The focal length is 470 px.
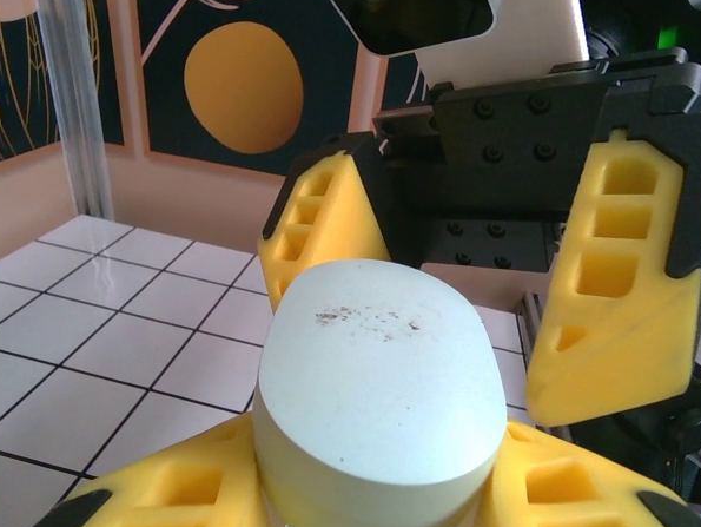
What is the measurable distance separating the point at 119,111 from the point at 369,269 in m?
0.76

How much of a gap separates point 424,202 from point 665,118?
0.09 m

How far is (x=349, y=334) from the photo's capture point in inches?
2.96

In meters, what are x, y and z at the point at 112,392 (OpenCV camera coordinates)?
(-0.235, 0.127, 0.459)

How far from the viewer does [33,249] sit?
2.131 feet

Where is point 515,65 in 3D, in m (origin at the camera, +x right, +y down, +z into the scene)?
(0.050, -0.060, 0.140)

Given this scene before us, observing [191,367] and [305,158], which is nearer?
[305,158]

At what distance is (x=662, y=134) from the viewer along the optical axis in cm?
10.1

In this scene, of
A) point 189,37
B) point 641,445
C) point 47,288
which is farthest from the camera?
point 189,37

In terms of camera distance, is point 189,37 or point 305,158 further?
point 189,37

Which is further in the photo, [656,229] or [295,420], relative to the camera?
[656,229]

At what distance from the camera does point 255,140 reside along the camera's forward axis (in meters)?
0.70

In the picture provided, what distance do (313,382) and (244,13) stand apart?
671mm

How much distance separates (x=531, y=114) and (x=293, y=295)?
0.09m

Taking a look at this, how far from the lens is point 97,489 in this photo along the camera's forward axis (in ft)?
0.20

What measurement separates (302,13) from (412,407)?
2.139 feet

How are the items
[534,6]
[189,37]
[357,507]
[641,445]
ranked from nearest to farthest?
1. [357,507]
2. [534,6]
3. [641,445]
4. [189,37]

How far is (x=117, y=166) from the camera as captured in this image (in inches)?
30.00

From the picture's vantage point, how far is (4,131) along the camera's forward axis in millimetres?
614

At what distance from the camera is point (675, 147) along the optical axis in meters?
0.10

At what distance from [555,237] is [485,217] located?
2.5cm

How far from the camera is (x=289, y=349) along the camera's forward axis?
0.07 meters

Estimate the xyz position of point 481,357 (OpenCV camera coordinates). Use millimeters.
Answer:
(21, 15, 74)
